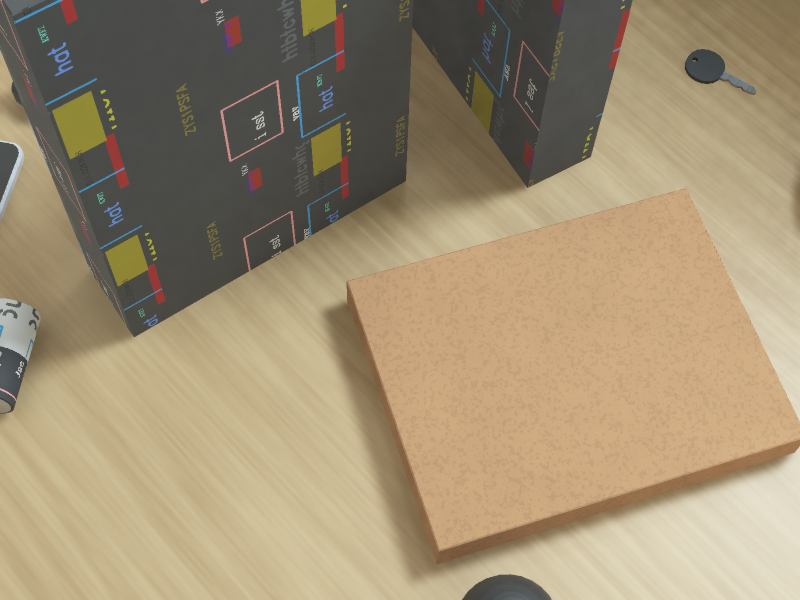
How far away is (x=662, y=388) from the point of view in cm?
77.3

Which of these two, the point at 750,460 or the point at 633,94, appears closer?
the point at 750,460

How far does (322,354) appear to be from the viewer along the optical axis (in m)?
0.809

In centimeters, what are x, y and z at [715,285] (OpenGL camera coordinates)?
(19.2, 0.9, -80.5)

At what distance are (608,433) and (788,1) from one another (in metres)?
0.375

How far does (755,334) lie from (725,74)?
21.1 cm

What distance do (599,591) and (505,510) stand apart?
0.072m

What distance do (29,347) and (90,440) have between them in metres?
0.067

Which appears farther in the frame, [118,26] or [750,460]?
[750,460]

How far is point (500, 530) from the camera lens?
2.404ft

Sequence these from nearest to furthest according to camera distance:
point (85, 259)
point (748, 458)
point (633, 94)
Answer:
1. point (748, 458)
2. point (85, 259)
3. point (633, 94)

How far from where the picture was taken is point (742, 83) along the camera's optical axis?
903 millimetres

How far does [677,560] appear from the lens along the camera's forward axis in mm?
755

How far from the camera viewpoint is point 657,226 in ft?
2.699

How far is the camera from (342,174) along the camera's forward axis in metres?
0.807

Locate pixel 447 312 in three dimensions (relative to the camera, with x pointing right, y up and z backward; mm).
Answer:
(29, -8, -793)

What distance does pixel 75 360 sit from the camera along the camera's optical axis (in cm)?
80.4
